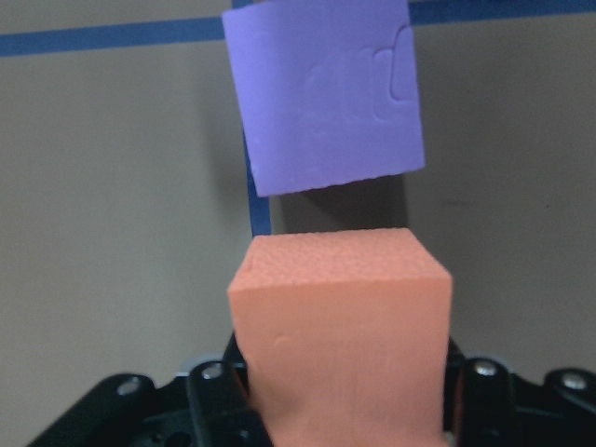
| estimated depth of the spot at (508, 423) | 9.0 centimeters |
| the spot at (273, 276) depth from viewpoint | 11.8 centimeters |
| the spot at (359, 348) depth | 11.6 centimeters |
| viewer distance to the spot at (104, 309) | 23.1 centimeters |
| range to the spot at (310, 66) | 13.8 centimeters |
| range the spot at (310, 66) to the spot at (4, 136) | 16.5 centimeters |
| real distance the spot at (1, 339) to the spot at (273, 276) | 20.6 centimeters |
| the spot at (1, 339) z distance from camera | 23.9 centimeters |
